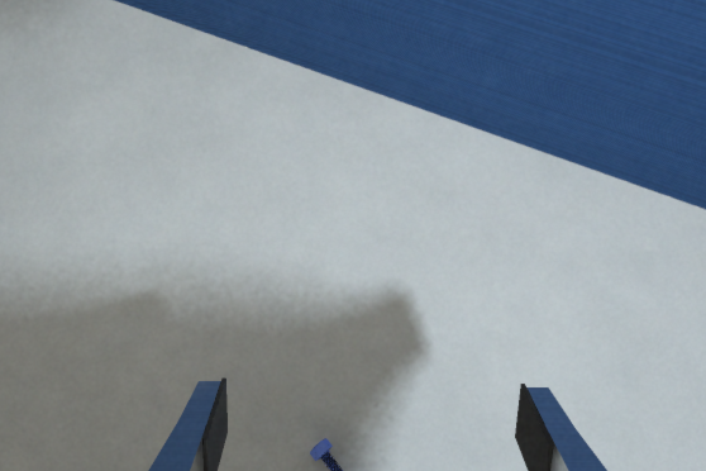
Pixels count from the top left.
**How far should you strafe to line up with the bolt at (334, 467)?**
11 millimeters left

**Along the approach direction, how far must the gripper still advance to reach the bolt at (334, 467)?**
approximately 22 millimeters

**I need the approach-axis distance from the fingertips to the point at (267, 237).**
approximately 85 millimeters

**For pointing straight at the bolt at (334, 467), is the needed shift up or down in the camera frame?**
down

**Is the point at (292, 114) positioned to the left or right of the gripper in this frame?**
left

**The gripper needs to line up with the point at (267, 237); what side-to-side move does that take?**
39 millimeters left

